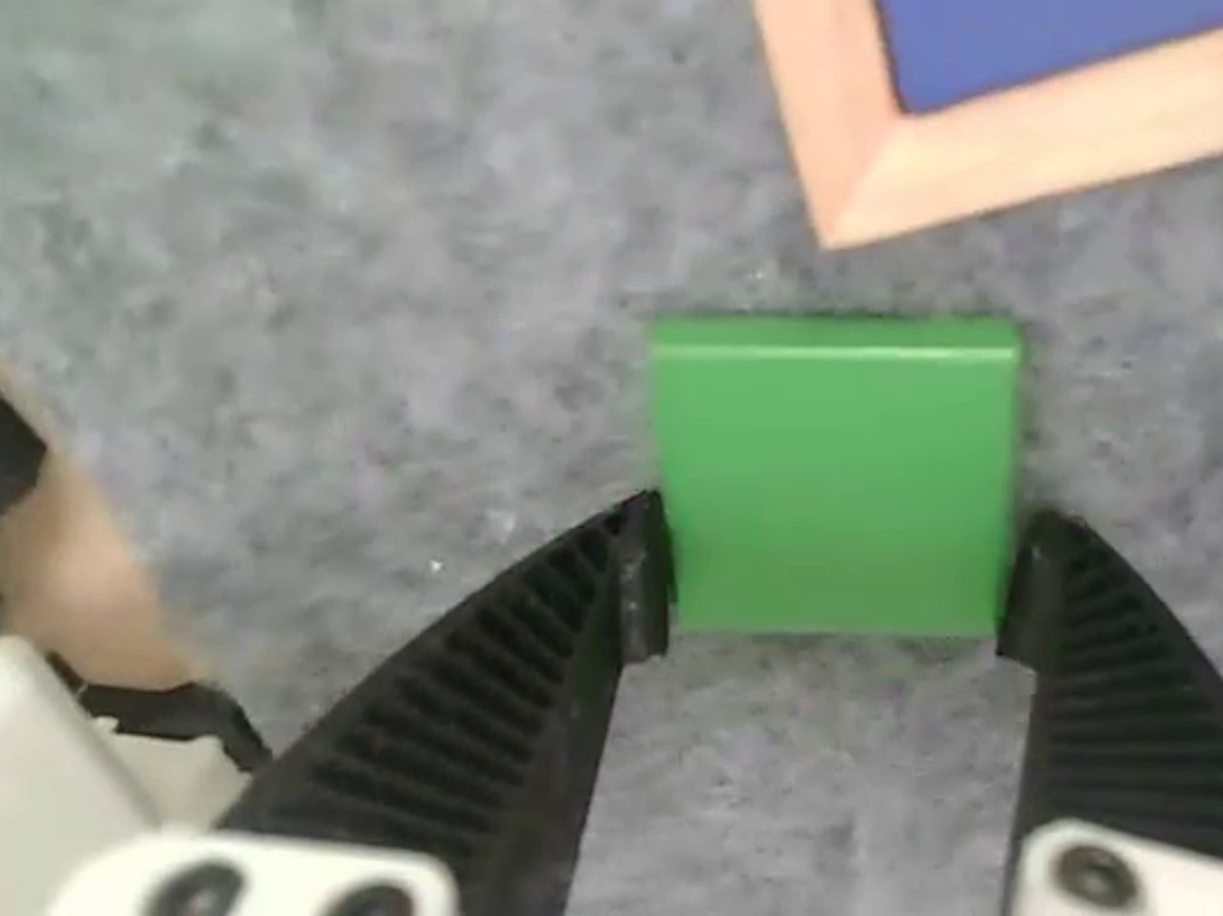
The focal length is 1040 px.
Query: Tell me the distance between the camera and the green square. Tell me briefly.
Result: I'd estimate 11.9 cm.
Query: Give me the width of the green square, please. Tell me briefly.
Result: Close to 4.0 cm.
